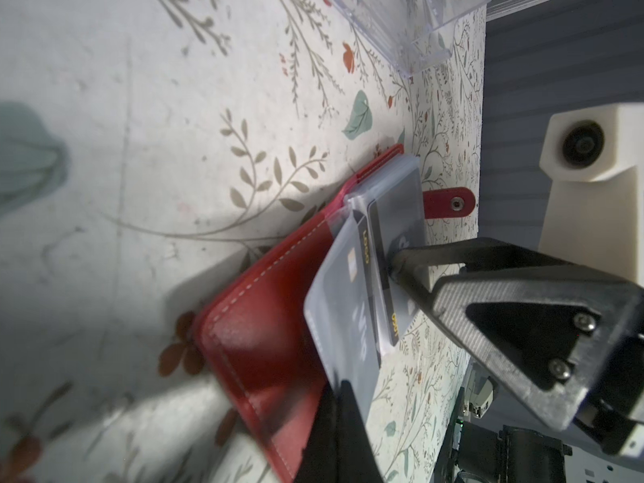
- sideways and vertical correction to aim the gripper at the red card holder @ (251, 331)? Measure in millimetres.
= left by 24, up by 31
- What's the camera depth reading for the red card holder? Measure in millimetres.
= 78
